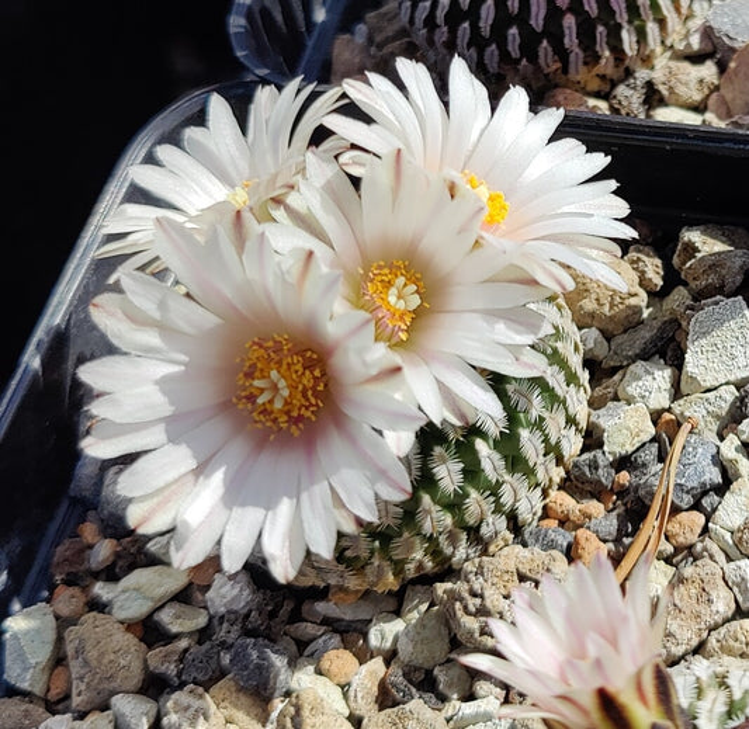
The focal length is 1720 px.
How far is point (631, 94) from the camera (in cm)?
20.9
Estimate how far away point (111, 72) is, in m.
0.280
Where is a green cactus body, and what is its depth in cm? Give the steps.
Position in the image: (474, 476)
Opposite edges: (347, 589), (583, 370)
Size in the image = √((583 − 347)² + (589 − 370)²) = 322 px
True size ≈ 2.9 cm
Distance from the camera = focal length × true size / size in the image = 1720 × 2.9 / 322 = 15.5 cm
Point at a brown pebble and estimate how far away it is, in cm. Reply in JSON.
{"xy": [565, 99], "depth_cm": 20.5}
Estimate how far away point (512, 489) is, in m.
0.159
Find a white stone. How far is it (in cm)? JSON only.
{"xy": [141, 592], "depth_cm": 17.4}
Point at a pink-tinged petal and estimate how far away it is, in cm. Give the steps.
Position in the image: (210, 503)
Opposite edges: (179, 566), (243, 434)
Size in the image = √((243 − 179)² + (566 − 434)²) = 147 px
True size ≈ 1.2 cm
Distance from the camera = focal length × true size / size in the image = 1720 × 1.2 / 147 = 14.0 cm
